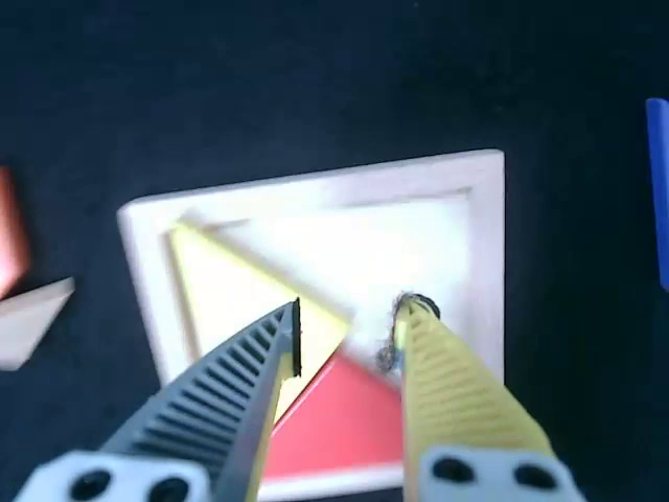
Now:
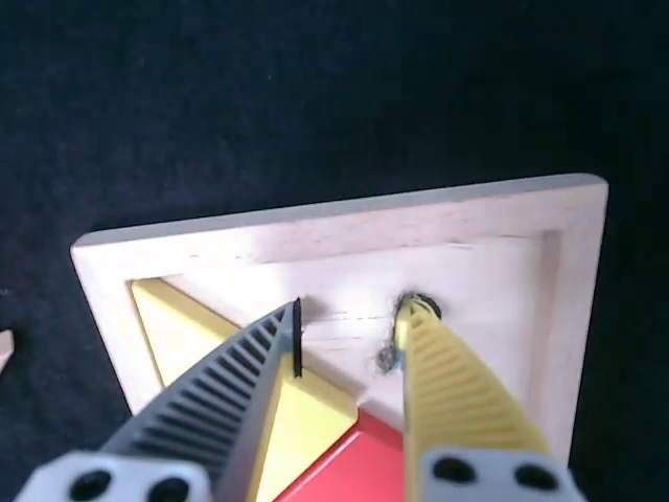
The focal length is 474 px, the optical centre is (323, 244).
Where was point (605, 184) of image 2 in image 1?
[503, 153]
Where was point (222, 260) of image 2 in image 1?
[233, 215]
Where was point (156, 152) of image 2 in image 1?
[188, 135]
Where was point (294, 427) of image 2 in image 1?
hidden
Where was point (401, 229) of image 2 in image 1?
[362, 189]
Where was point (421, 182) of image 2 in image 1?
[375, 154]
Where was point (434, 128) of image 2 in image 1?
[381, 115]
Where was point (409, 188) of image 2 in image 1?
[366, 159]
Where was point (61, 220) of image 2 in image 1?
[117, 187]
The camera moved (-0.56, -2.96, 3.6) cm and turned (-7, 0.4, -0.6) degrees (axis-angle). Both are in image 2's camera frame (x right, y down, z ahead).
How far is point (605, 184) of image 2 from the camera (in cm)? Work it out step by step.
Same point in image 1: (503, 153)
Lens distortion: small
Corrected for the turn = (503, 153) rotated by (7, -0.4, 0.6) degrees = (506, 93)
Shift in x = 506 − 605 = -99 px
Pixels from centre = 506 − 323 = 183 px
Depth = (focal length × move right − pixels from centre × move ahead) ÷ shift = (474 × (-0.56) − 183 × 3.6) ÷ (-99) = (-265.44 − 658.8) ÷ (-99) = -924.24 ÷ (-99) = 9.3 cm
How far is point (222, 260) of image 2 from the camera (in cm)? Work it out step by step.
Same point in image 1: (233, 215)
Lens distortion: small
Corrected for the turn = (233, 215) rotated by (7, -0.4, 0.6) degrees = (229, 155)
Shift in y = 155 − 260 = -105 px
Pixels from centre = 155 − 244 = -89 px
Depth = (focal length × move down − pixels from centre × move ahead) ÷ shift = (474 × (-2.96) − (-89) × 3.6) ÷ (-105) = (-1403.04 − (-320.4)) ÷ (-105) = -1082.64 ÷ (-105) = 10.3 cm
